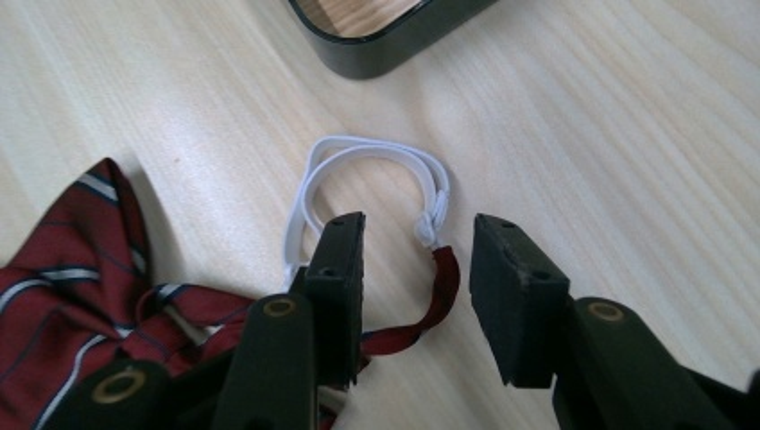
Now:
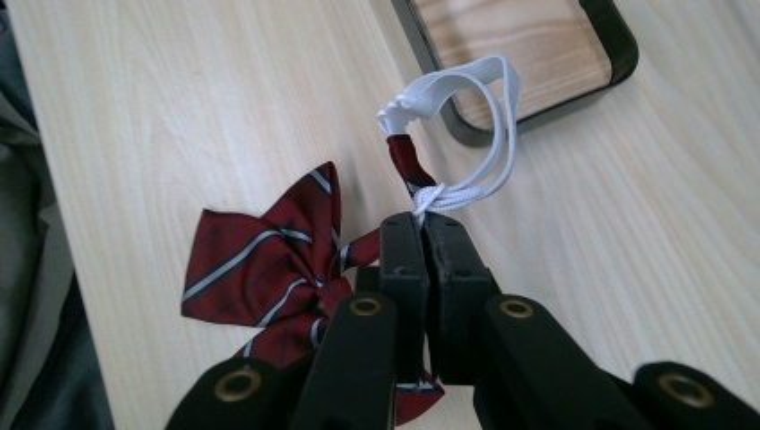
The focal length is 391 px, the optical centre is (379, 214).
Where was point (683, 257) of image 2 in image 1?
[710, 176]
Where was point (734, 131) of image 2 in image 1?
out of view
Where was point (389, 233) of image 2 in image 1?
on the gripper
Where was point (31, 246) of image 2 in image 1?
out of view
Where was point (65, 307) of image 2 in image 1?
out of view
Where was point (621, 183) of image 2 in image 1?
[596, 86]
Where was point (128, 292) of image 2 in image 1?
out of view
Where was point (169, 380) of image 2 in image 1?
out of view
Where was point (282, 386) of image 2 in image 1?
on the gripper
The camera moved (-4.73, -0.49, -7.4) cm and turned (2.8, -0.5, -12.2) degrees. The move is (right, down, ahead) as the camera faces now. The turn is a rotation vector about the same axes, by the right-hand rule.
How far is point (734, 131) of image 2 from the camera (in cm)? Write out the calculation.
Match in image 1: out of view, so can't triangulate
Depth by eye ≈ 21.8 cm
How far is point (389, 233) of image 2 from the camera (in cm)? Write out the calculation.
Match in image 1: it moves with the camera, so can't triangulate
Depth by eye ≈ 9.5 cm
